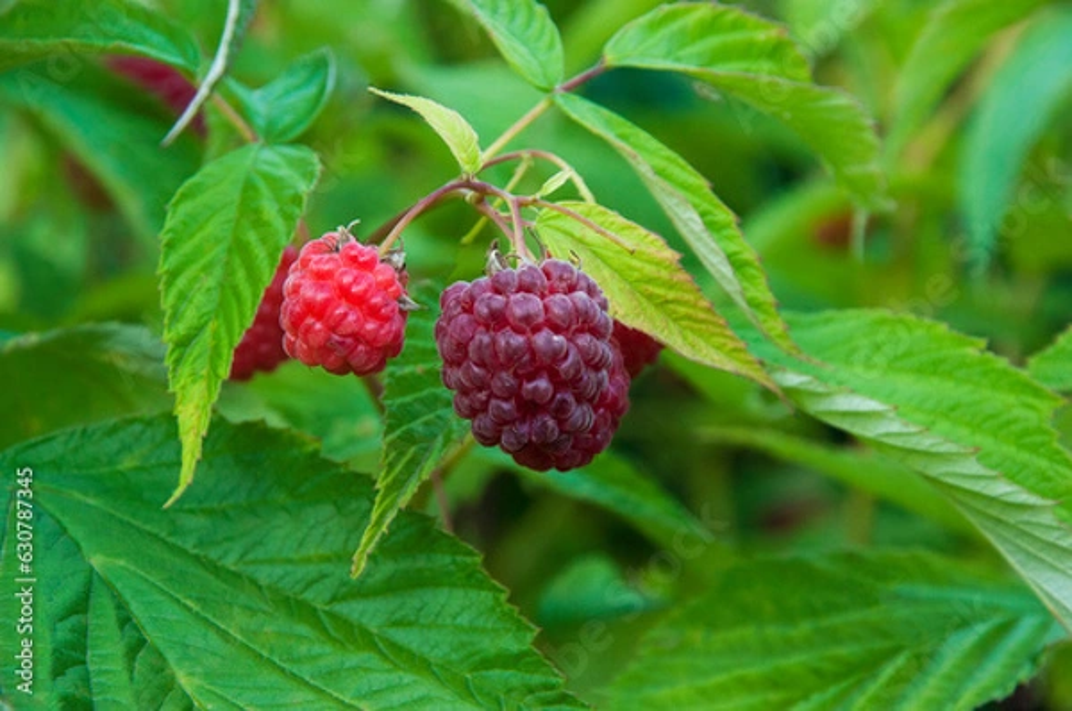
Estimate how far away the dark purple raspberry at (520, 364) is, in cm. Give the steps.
Edge pixels: (546, 258), (546, 471)
Actual span ≈ 2.1 cm
Apparent span = 471 − 258 = 213 px
Focal length ≈ 3360 px
Distance = focal length × actual span ÷ apparent span = 3360 × 2.1 ÷ 213 = 33.1 cm
